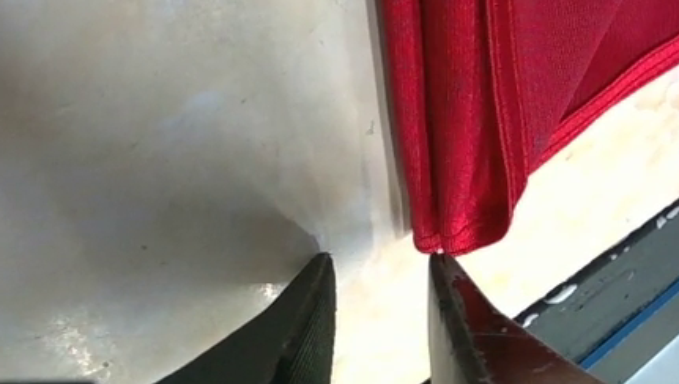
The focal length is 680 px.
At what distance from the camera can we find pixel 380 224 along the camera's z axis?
6.19 inches

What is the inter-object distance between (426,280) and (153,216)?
3.45 inches

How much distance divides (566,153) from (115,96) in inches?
5.29

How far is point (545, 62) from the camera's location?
0.149m

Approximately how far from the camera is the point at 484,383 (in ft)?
0.260

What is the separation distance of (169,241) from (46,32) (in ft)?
0.146

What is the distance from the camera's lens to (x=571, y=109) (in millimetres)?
174

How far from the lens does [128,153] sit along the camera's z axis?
4.25 inches

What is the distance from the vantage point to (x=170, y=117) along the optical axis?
10.9 centimetres

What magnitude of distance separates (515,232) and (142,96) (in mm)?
128

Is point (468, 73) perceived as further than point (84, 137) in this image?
Yes

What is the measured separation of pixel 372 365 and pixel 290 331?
3.84 inches

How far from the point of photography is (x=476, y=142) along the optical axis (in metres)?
0.144

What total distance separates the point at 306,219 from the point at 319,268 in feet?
0.039

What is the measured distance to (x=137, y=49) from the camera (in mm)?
99

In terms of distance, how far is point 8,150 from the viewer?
0.096 metres

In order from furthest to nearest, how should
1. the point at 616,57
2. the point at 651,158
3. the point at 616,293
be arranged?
the point at 616,293 > the point at 651,158 > the point at 616,57

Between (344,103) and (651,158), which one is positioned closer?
(344,103)

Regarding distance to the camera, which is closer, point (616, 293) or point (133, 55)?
point (133, 55)

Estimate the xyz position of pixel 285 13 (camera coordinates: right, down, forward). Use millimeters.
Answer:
(-9, -29, 111)

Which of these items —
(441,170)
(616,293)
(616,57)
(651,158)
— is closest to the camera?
(441,170)

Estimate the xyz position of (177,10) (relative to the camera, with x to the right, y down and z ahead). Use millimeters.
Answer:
(-23, -26, 100)

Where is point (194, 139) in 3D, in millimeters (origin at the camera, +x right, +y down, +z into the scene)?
(-24, -9, 114)
